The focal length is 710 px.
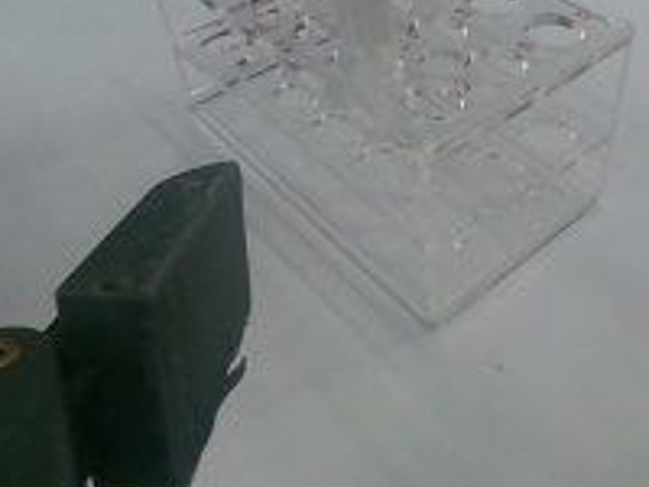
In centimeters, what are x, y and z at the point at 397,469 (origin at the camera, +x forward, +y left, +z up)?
(19.1, -2.0, -6.1)

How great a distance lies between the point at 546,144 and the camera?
0.747ft

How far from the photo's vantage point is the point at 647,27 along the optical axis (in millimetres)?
305

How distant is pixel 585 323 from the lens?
0.21m

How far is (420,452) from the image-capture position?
19.3 centimetres

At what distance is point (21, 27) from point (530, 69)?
280mm

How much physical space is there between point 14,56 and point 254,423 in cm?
23.4

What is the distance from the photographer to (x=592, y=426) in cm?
19.0

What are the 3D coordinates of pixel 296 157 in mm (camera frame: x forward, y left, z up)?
(273, 10, 33)

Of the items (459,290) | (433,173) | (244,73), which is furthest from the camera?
(244,73)

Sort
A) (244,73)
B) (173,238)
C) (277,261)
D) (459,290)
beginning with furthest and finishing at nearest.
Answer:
1. (244,73)
2. (277,261)
3. (459,290)
4. (173,238)

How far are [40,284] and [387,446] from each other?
0.434ft

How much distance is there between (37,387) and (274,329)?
15.9 centimetres

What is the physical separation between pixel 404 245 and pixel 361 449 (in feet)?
0.24

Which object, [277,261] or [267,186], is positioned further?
[267,186]

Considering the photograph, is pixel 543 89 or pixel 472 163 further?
pixel 472 163

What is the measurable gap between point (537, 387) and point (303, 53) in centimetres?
11.8

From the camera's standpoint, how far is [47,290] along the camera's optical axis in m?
0.25

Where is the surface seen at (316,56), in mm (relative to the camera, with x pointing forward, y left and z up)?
(201, 2, 53)

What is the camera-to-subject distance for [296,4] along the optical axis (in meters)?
0.22

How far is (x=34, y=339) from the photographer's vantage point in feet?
0.25

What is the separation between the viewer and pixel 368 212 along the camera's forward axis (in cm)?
24.9

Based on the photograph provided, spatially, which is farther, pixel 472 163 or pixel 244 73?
pixel 244 73
